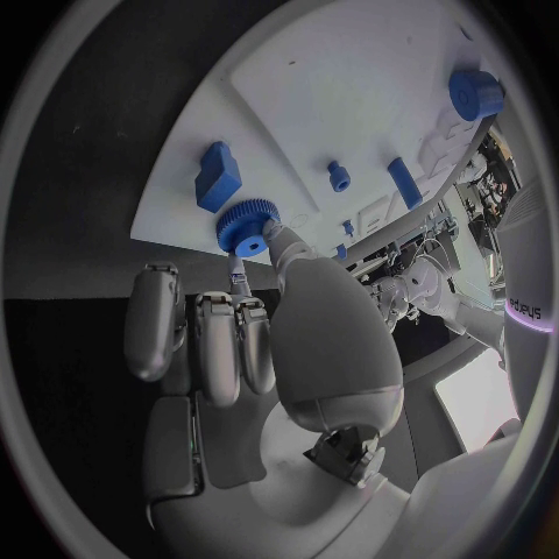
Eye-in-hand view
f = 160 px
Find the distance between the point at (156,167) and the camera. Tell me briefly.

From the lens, the point at (156,167) is about 63 millimetres away.

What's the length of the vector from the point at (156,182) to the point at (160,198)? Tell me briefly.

Measured in 3D, the distance from the point at (156,182) to the point at (160,198) is 11 millimetres.

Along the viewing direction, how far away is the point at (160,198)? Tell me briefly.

Relative to the camera, the point at (160,198) sits at a depth of 79 millimetres.

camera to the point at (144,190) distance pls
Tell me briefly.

Seen from the camera, the point at (144,190) lies at a depth of 70 millimetres.

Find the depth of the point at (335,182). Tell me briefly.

The distance between the lens and the point at (335,182) is 90 millimetres.

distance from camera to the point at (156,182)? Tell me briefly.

Looking through the camera, the point at (156,182) is about 70 millimetres away.

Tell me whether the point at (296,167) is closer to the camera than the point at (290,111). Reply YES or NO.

NO

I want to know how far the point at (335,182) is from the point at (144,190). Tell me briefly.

Between the point at (335,182) and the point at (144,190), the distance is 121 millimetres.

